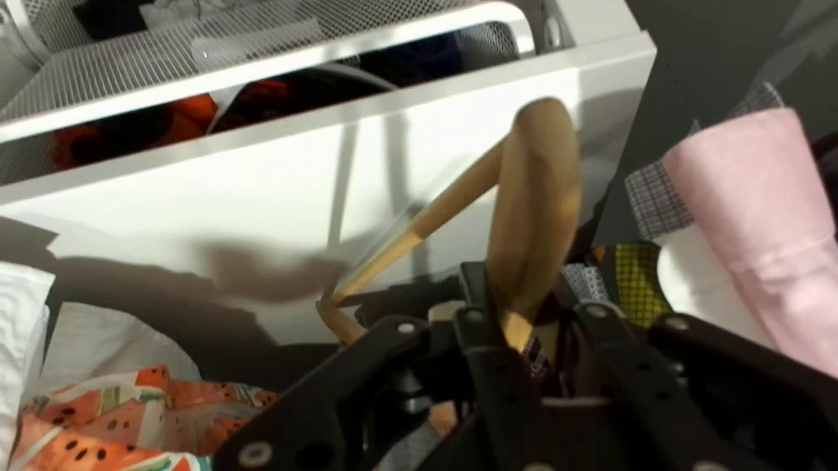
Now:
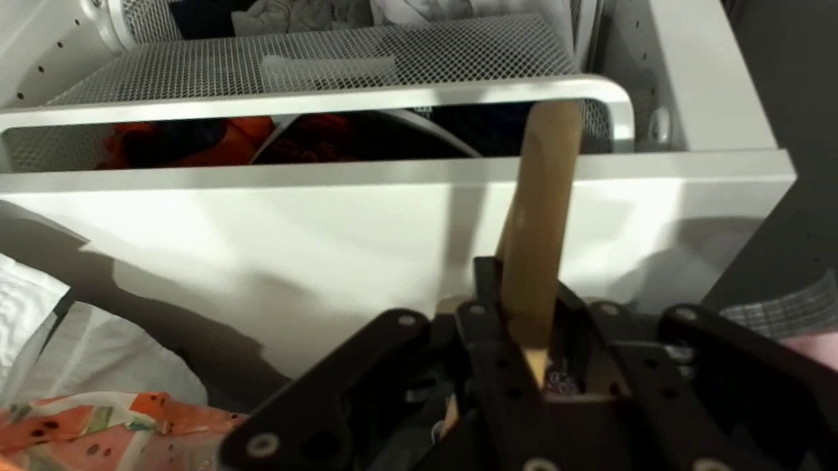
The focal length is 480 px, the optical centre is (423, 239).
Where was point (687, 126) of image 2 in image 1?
[571, 27]
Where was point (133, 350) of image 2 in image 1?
[130, 337]
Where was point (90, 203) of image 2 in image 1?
[66, 195]
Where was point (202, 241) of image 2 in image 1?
[178, 213]
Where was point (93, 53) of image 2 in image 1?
[9, 70]
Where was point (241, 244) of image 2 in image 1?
[215, 208]
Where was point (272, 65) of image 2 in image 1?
[201, 45]
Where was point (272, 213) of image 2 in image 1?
[240, 170]
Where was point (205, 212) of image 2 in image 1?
[178, 181]
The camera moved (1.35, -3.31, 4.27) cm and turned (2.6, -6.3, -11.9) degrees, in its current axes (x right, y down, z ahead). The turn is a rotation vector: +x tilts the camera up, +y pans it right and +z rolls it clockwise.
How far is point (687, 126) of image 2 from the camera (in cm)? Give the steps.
Match in image 1: (571, 27)
Lens distortion: small
With the camera's turn undone = (571, 27) rotated by (-2.6, 6.3, 11.9) degrees = (668, 85)
Shift in y = 85 − 126 = -41 px
Pixels from centre = 85 − 239 = -154 px
Depth = (focal length × move down − pixels from centre × move ahead) / shift = (480 × (-3.31) − (-154) × 4.27) / (-41) = (-1588.8 − (-657.58)) / (-41) = -931.22 / (-41) = 22.7 cm
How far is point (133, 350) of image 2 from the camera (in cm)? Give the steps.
Match in image 1: (130, 337)
Lens distortion: small
With the camera's turn undone = (130, 337) rotated by (-2.6, 6.3, 11.9) degrees = (181, 299)
Shift in y = 299 − 350 = -51 px
Pixels from centre = 299 − 239 = 60 px
Depth = (focal length × move down − pixels from centre × move ahead) / shift = (480 × (-3.31) − 60 × 4.27) / (-51) = (-1588.8 − 256.2) / (-51) = -1845 / (-51) = 36.2 cm
